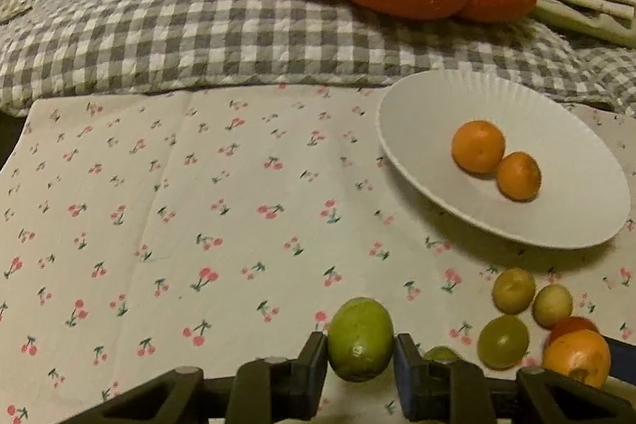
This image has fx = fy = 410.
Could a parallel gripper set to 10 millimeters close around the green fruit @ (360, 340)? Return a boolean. False
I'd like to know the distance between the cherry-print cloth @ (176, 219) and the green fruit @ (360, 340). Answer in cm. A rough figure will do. 18 centimeters.
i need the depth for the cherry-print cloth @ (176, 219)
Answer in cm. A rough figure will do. 26 centimeters.
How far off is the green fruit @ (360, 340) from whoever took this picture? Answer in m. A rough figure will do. 0.14 meters.
